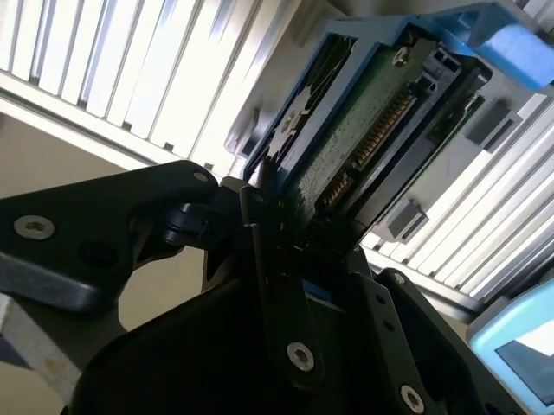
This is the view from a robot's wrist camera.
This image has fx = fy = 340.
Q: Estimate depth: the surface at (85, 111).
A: 0.31 m or so.
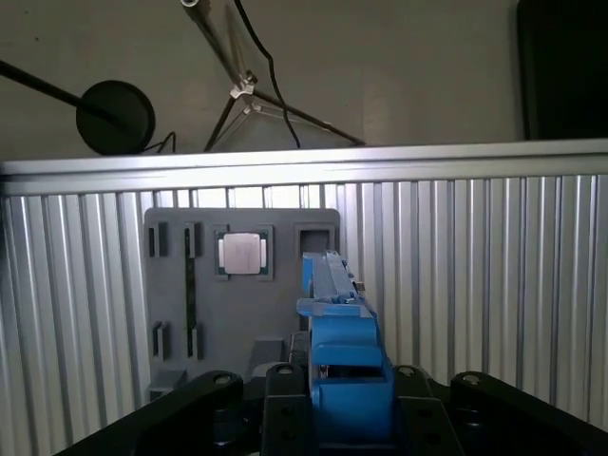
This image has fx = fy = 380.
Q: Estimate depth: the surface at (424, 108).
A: 1.23 m or so.
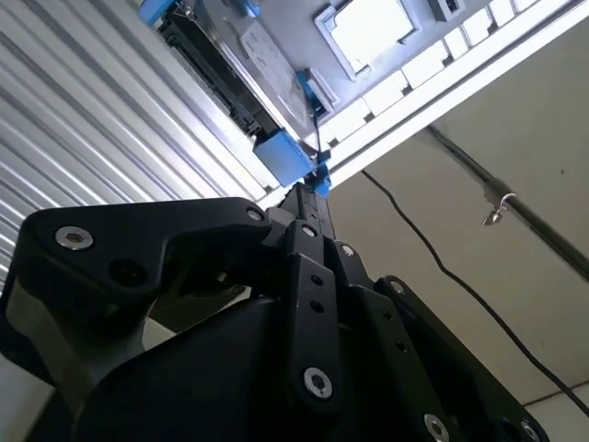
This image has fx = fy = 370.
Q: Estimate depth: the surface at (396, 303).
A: 0.11 m or so.
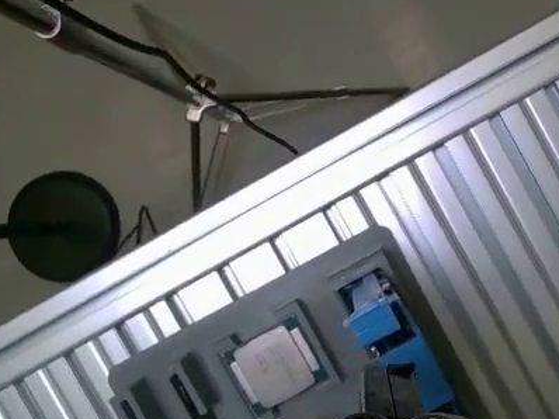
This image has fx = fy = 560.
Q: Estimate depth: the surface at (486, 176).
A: 0.35 m or so.
